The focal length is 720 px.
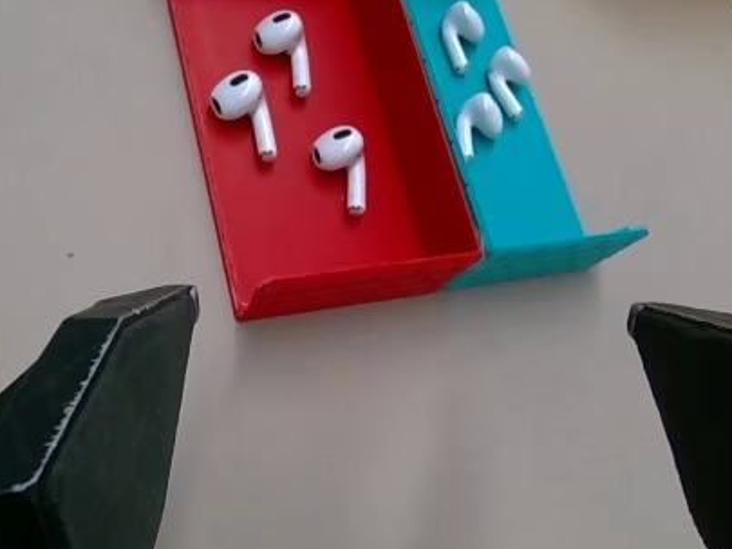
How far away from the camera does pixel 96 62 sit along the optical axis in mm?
234

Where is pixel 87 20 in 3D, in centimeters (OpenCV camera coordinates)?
(-9.2, -8.4, 23.8)

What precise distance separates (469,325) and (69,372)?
19.4 cm

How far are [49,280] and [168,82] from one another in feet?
0.263

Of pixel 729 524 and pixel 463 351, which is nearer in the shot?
pixel 729 524

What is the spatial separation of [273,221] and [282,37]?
6.8 cm

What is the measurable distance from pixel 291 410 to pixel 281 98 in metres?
0.110

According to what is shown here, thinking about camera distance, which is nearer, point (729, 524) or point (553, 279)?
point (729, 524)

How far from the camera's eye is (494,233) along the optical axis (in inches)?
10.51

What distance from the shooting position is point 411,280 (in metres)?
0.228

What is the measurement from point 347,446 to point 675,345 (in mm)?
142

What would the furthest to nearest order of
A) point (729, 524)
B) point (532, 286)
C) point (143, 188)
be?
1. point (532, 286)
2. point (143, 188)
3. point (729, 524)

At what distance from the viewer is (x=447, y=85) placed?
0.287 meters

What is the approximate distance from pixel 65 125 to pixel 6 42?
0.033 meters

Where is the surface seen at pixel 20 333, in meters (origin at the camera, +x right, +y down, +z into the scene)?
(-0.094, 0.016, 0.195)

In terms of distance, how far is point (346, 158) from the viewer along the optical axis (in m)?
0.243

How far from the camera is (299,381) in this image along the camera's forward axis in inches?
8.64

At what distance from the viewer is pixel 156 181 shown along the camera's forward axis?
22.6cm

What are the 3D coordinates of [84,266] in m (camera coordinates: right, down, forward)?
(-0.081, -0.002, 0.208)

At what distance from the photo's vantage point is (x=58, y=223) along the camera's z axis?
0.210m

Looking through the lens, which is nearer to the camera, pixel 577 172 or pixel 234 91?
pixel 234 91

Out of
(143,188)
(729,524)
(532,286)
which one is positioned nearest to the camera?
(729,524)

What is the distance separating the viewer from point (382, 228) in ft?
0.817
